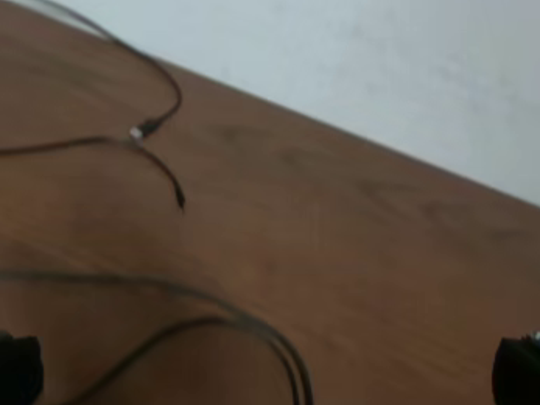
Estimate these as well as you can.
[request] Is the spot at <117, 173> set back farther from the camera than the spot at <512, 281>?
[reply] no
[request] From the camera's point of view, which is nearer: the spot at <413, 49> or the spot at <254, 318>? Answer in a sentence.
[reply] Out of the spot at <413, 49> and the spot at <254, 318>, closest to the camera is the spot at <254, 318>.
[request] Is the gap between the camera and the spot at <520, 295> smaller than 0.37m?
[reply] no
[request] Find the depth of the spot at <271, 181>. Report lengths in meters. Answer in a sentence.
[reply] The spot at <271, 181> sits 0.616m from the camera.
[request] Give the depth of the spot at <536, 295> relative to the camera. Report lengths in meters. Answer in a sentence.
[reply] The scene depth at the spot at <536, 295> is 0.646m.
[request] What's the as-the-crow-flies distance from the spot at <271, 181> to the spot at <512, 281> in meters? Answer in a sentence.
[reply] Taking depth into account, the spot at <271, 181> and the spot at <512, 281> are 0.336m apart.
